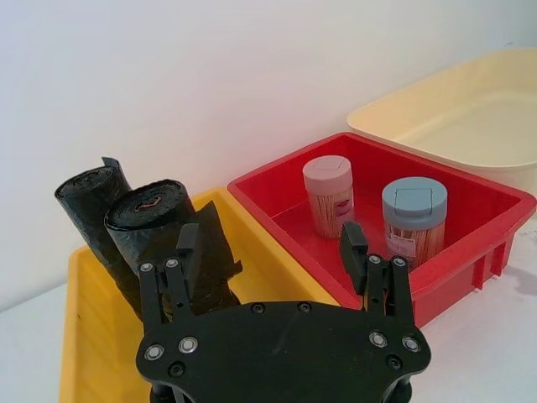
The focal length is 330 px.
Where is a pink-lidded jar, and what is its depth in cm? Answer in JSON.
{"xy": [327, 174], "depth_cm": 35.2}
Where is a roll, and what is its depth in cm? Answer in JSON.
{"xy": [86, 196], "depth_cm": 23.5}
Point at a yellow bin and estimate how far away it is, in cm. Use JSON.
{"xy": [103, 329], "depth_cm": 31.7}
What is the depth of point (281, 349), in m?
0.10
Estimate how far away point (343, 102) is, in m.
0.51
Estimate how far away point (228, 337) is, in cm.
10.7
